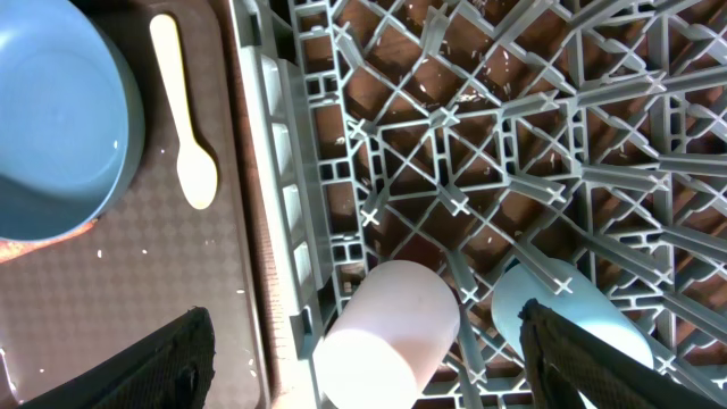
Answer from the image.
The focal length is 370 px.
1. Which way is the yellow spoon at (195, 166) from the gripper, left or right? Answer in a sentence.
To grasp the yellow spoon at (195, 166), the jaws have to slide left.
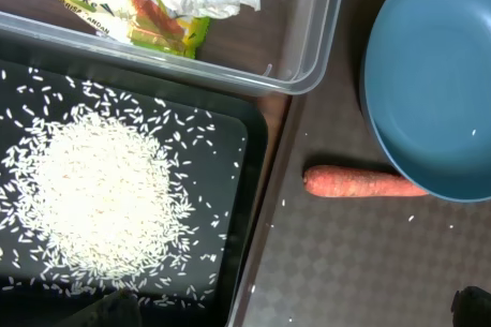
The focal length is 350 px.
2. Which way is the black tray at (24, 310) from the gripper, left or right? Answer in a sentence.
To grasp the black tray at (24, 310), the jaws have to slide left.
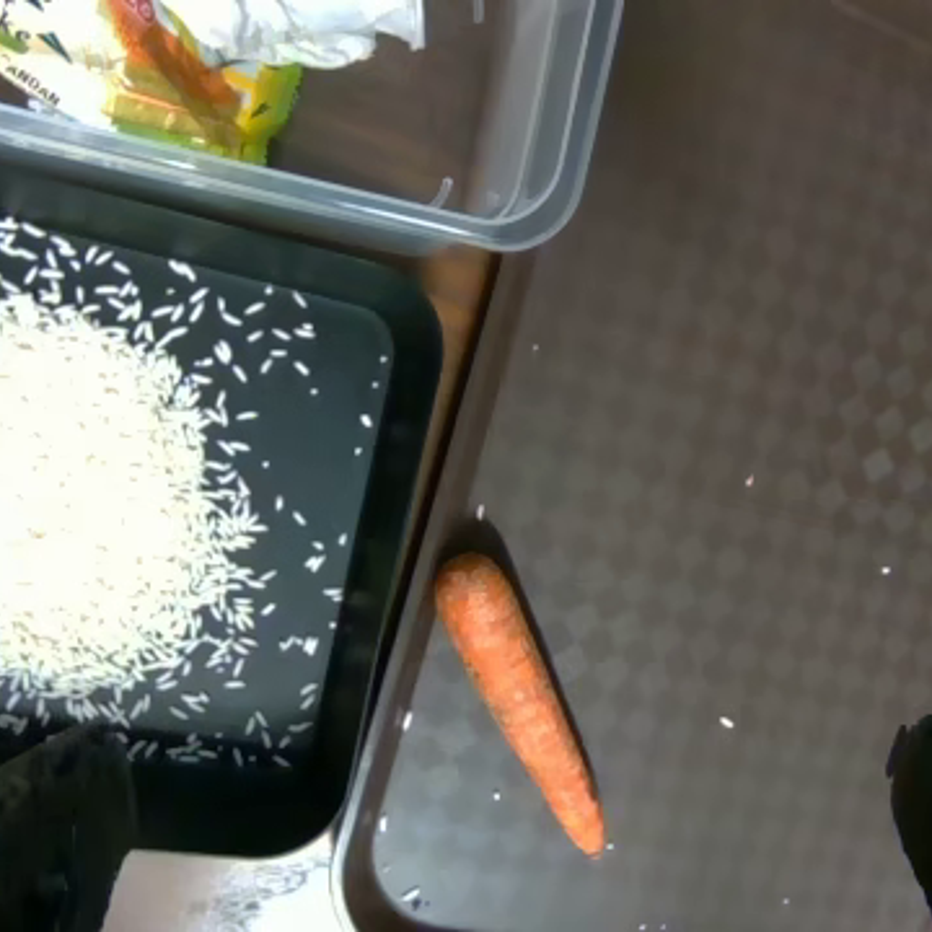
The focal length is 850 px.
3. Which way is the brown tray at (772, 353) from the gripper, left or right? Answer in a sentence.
To grasp the brown tray at (772, 353), the jaws have to slide right.
